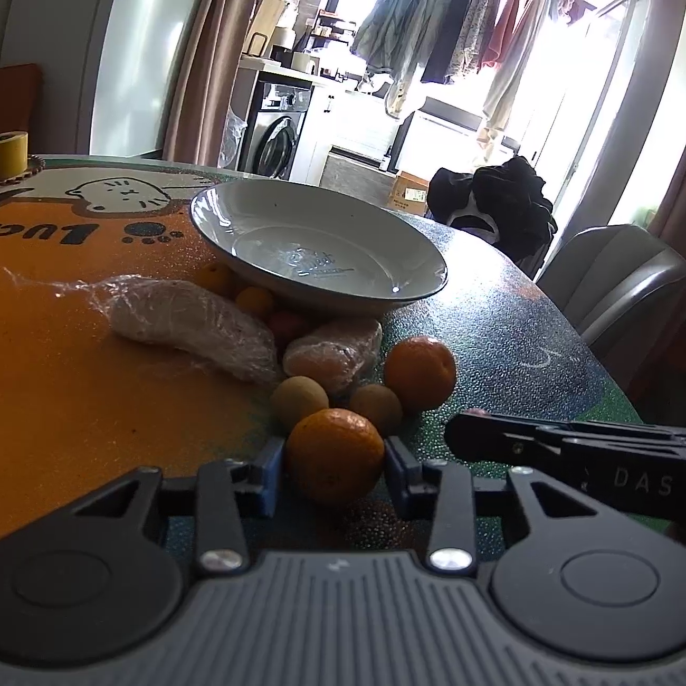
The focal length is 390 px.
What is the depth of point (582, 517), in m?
0.064
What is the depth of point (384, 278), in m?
0.320
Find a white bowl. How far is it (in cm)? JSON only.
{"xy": [328, 251], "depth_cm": 33.3}
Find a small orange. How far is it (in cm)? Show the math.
Location: (334, 448)
Edges: (291, 478), (379, 434)
Size in pixels = sqrt((379 - 291)^2 + (478 - 434)^2) = 98 px
Actual size: about 3.5 cm
Distance = focal length * actual size / size in pixels = 390 * 3.5 / 98 = 13.9 cm
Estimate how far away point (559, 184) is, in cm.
132.8
